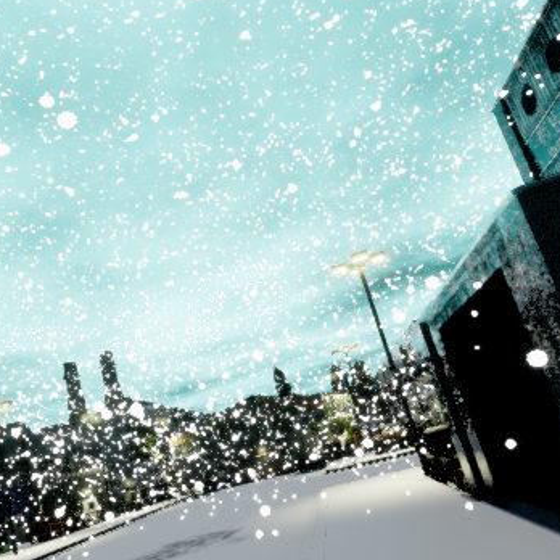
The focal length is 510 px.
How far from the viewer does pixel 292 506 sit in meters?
24.1

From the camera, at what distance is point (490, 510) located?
474 inches

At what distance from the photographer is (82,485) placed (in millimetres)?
45076

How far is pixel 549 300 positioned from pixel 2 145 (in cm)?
684

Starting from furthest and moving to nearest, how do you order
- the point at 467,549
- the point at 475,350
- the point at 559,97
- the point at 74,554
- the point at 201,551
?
the point at 74,554, the point at 559,97, the point at 201,551, the point at 475,350, the point at 467,549

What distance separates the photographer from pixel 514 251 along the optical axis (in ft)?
26.6

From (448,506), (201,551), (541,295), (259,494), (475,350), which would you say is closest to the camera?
(541,295)

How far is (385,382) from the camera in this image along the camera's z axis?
266 feet

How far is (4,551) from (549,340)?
137 feet

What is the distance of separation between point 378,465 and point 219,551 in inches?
848

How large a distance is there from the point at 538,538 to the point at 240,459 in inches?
2337

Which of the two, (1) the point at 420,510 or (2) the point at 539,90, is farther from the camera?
(2) the point at 539,90

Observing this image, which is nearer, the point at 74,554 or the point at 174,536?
the point at 174,536

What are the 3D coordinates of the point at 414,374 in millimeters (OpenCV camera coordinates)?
(12009, 9116, 49754)

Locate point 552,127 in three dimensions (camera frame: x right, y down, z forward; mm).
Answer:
(10313, -5673, 23051)

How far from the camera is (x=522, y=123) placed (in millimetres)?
24951

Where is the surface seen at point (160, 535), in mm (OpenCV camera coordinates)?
(-6133, 13057, 24250)

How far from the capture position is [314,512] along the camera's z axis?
19503mm

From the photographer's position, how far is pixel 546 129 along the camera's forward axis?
926 inches

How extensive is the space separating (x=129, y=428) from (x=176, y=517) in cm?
3452

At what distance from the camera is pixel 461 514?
12.4m

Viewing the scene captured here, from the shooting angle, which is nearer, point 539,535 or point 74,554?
point 539,535

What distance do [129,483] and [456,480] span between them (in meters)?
41.9
